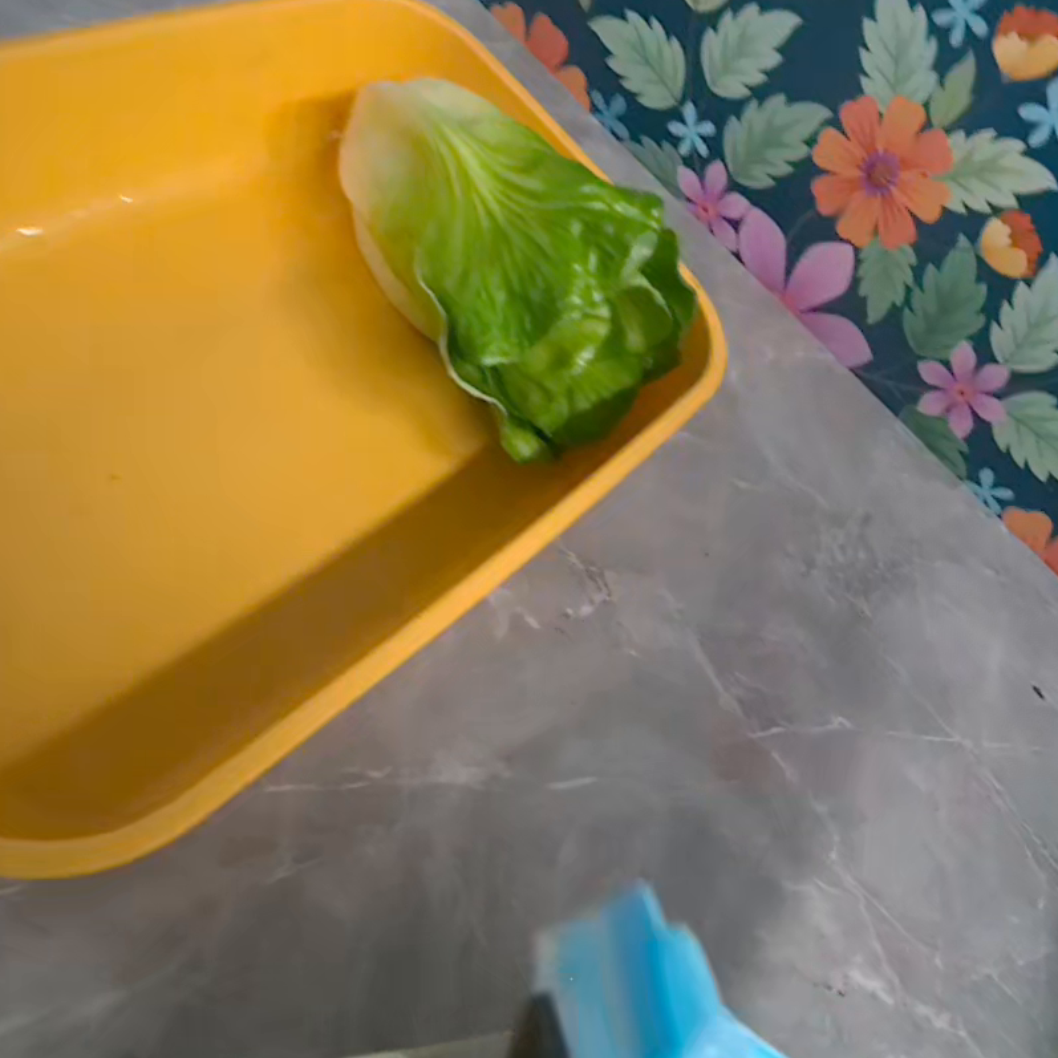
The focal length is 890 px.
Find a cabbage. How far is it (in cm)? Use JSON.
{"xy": [523, 258], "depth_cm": 35.2}
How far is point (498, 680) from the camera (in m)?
0.365
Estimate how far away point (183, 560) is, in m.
0.331
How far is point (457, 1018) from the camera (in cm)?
30.2
